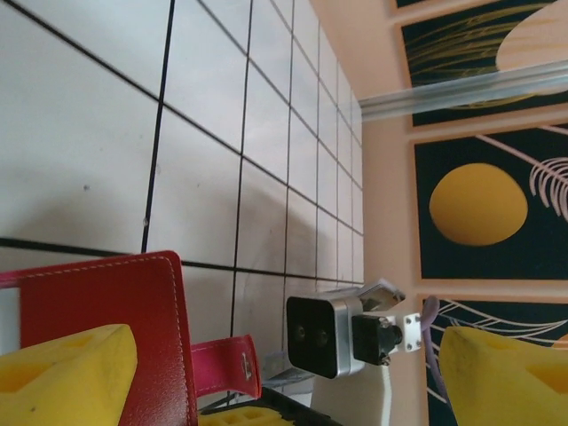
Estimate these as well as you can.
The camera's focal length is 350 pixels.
Taking depth into account, the surface at (112, 15) and the surface at (340, 89) are 51 cm apart.
The scene depth at the surface at (112, 15) is 19 cm.
The camera sees the surface at (404, 243) at a depth of 77 cm.
Between the surface at (364, 216) and the surface at (340, 89), the more distant from the lens is the surface at (364, 216).
The surface at (462, 355) sits 8 cm from the camera.
A string stretched from the surface at (404, 243) to the surface at (364, 216) would measure 11 cm.
Straight-line distance, the surface at (460, 322) to the surface at (462, 355): 71 cm.
